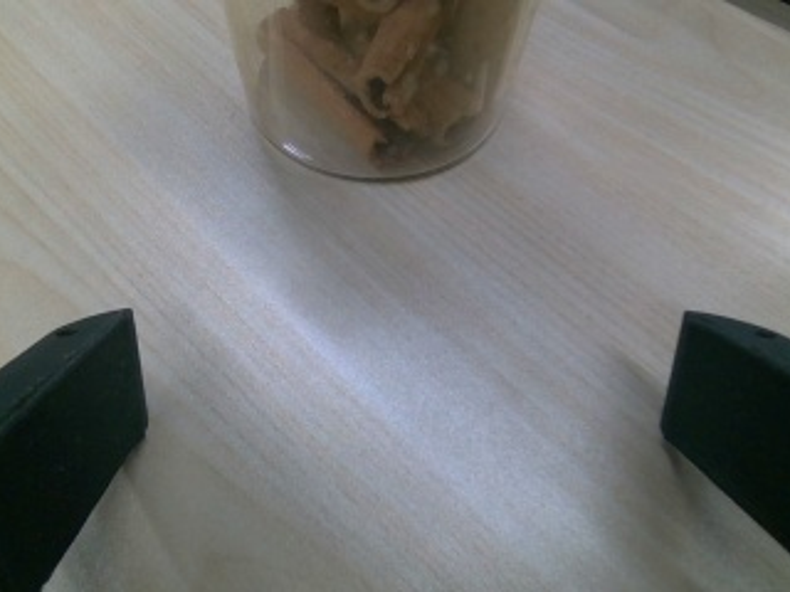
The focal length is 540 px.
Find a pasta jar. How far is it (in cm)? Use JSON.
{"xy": [376, 75], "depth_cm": 9.8}
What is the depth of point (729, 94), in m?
0.13
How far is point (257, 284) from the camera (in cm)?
10.9
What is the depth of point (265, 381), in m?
0.10
